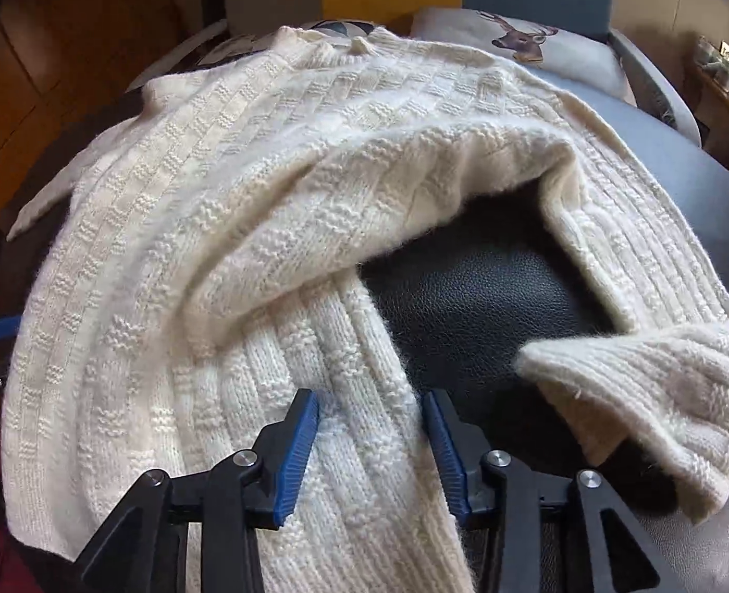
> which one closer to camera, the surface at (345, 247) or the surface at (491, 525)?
the surface at (491, 525)
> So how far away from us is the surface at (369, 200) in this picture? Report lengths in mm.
134 mm
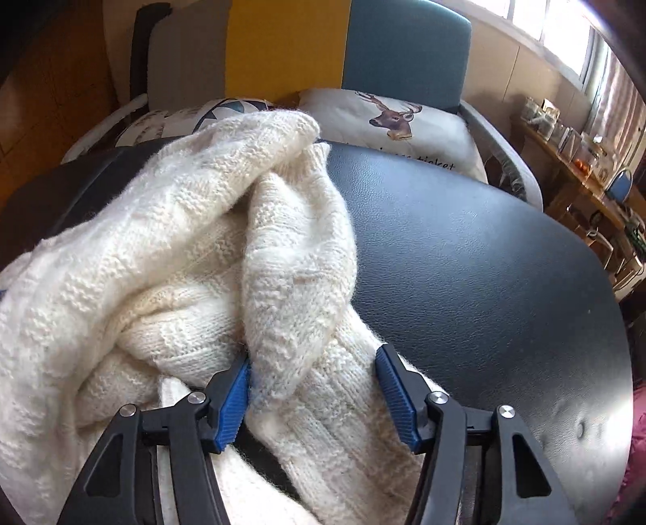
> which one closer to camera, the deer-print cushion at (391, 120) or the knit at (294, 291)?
the knit
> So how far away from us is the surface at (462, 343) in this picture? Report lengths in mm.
141 mm
